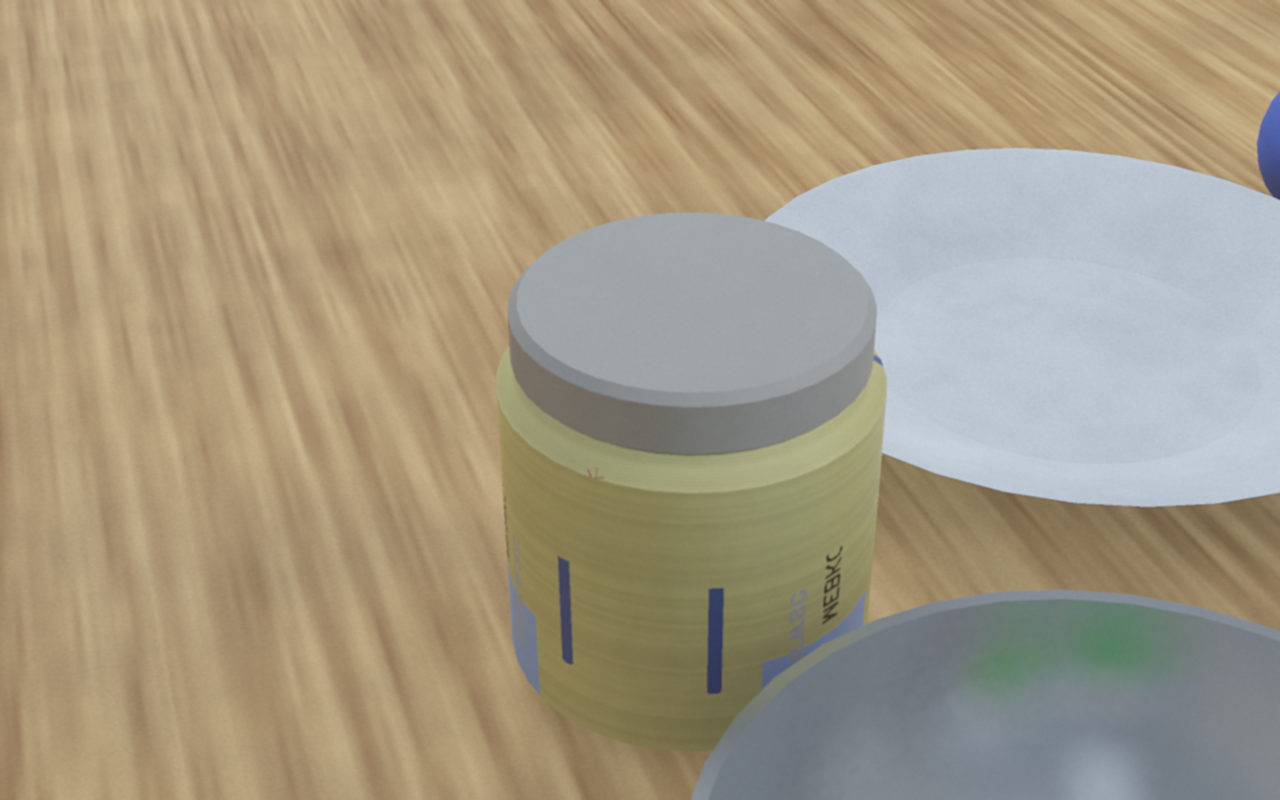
Distance between the jar at <686, 468> and the plate at <1068, 321> please
(in metres) Answer: 0.227m
Distance between the point at <309, 760> and the point at <440, 433> please
(in metres) Answer: 0.127m
Distance between the point at <1154, 315> and the point at <369, 290> please
(in metres) Answer: 0.245m
Distance between the point at <545, 241> and the point at <1239, 724> please
(in metres) Answer: 0.299m
What distance separates the plate at <1068, 321> from the camera, in metres? Answer: 0.531m
